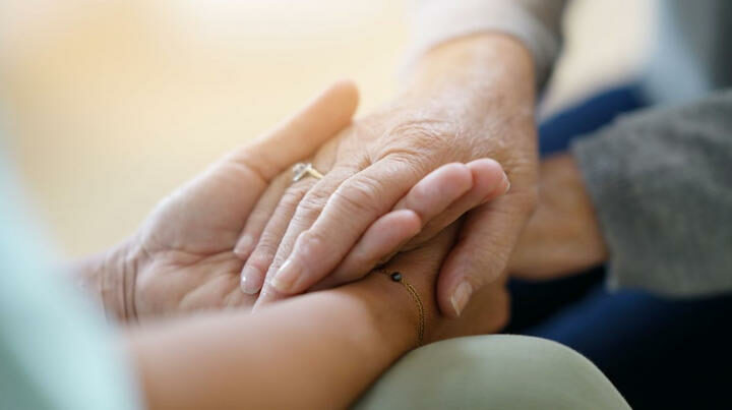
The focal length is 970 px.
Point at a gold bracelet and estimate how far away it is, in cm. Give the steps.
Position in the image: (414, 297)
Edge pixels: (394, 271), (423, 340)
Size in pixels = sqrt((423 - 394)^2 + (340 - 271)^2) = 75 px
True size ≈ 3.6 cm
Distance = focal length * true size / size in pixels = 970 * 3.6 / 75 = 46.6 cm
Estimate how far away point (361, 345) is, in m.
0.409
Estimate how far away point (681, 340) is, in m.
0.595
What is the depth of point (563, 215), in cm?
62.1
